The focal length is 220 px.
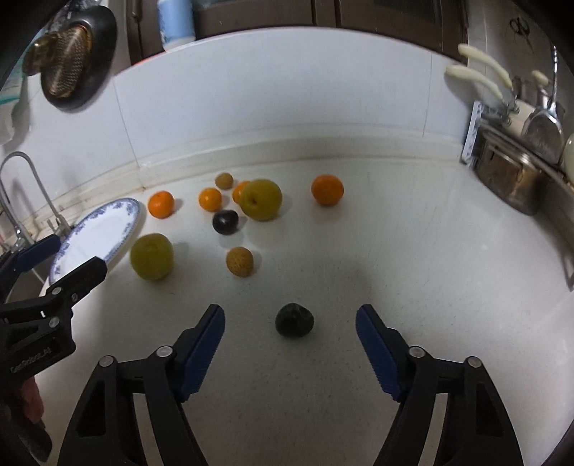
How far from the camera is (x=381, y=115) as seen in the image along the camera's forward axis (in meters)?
0.329

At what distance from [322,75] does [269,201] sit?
244 millimetres

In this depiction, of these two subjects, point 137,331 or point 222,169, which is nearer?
point 137,331

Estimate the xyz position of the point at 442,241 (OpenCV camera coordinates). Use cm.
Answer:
(18.0, -0.6, 21.7)

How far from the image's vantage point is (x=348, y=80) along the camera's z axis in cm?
28.2

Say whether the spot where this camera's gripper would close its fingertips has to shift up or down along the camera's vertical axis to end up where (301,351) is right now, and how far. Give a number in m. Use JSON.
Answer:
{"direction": "down", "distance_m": 0.041}

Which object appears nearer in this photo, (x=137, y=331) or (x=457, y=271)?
(x=137, y=331)

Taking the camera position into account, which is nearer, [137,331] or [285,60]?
[137,331]

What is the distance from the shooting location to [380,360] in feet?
0.251

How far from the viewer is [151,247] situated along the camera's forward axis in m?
0.178

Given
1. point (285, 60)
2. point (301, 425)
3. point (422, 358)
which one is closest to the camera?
point (422, 358)

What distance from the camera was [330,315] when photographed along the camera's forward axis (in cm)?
16.9

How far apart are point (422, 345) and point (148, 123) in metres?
0.483

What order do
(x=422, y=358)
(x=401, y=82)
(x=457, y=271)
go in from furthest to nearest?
1. (x=401, y=82)
2. (x=457, y=271)
3. (x=422, y=358)

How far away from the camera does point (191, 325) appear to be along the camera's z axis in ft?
0.545

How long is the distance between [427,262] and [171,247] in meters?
0.263

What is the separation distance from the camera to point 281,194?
9.49 inches

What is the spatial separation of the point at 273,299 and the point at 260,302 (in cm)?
1.1

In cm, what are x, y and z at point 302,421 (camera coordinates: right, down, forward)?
(0.8, 11.5, 11.2)

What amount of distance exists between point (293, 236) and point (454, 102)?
1.494 feet

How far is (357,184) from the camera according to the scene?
1.004 feet

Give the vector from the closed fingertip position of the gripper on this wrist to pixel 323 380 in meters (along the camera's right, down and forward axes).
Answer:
(0.022, 0.057, 0.003)

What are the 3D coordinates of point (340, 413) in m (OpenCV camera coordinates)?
(0.034, 0.111, 0.113)

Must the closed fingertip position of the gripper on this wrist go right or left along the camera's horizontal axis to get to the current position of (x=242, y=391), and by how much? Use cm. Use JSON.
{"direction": "left", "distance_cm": 3.5}

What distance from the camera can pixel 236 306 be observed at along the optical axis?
18.0 centimetres

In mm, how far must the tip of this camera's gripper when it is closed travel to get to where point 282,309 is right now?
27

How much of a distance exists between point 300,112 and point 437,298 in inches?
13.18
